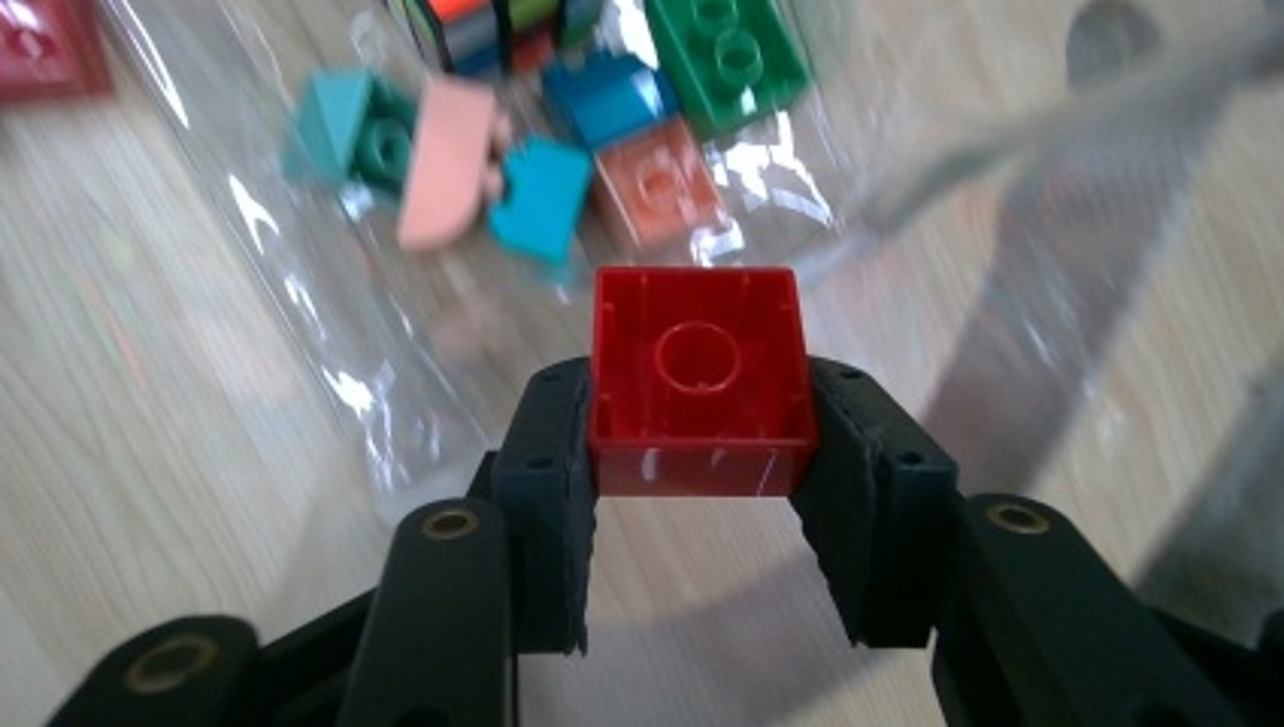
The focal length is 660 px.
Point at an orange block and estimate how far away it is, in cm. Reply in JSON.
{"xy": [652, 186], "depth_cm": 20.0}
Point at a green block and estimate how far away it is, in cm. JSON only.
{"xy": [728, 59], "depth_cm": 18.7}
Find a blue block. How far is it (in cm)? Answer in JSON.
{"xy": [607, 95], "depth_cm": 19.2}
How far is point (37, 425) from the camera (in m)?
0.19
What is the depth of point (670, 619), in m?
0.23
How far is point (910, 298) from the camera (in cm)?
24.9
